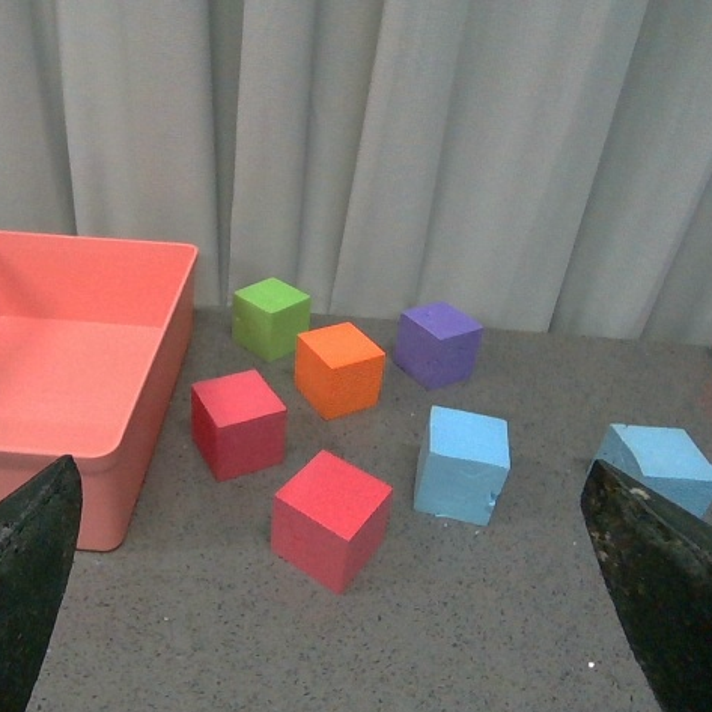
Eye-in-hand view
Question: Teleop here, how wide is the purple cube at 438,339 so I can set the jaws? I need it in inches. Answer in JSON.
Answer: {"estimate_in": 3.1}

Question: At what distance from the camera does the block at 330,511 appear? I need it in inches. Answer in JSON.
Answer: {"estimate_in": 15.5}

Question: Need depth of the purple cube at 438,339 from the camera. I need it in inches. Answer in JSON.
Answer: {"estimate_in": 22.9}

